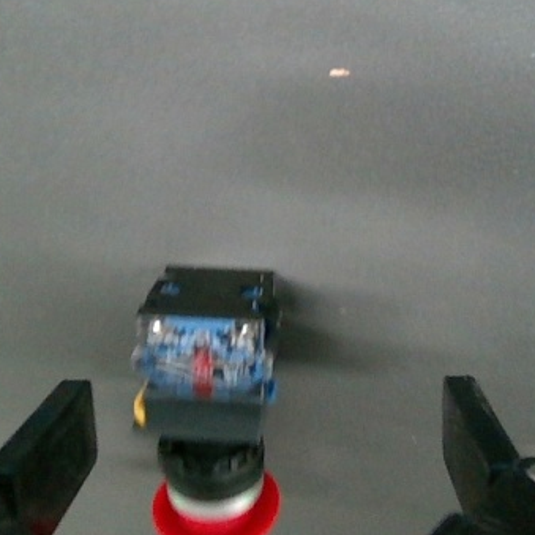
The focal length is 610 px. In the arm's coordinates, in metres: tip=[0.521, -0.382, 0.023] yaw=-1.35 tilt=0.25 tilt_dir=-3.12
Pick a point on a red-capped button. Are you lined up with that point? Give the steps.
Red-capped button: pixel (207, 381)
Where the gripper would land: (271, 419)
Offset right in the picture ≈ -0.016 m
Offset up in the picture ≈ 0.012 m
Picture right, in the arm's axes = (cos(yaw), sin(yaw)) = (cos(-1.35), sin(-1.35)) = (0.219, -0.976)
Picture up, in the arm's axes = (-sin(yaw), cos(yaw)) = (0.976, 0.219)
Move = offset right * picture right + offset up * picture up = -0.016 * (0.219, -0.976) + 0.012 * (0.976, 0.219) = (0.008, 0.018) m
Goal = tip + move = (0.521, -0.382) + (0.008, 0.018) = (0.529, -0.364) m
Distance to move = sqrt(0.008^2 + 0.018^2) = 0.01970 m
Lined up (within 0.02 m)? 0.01970 < 0.02, so yes
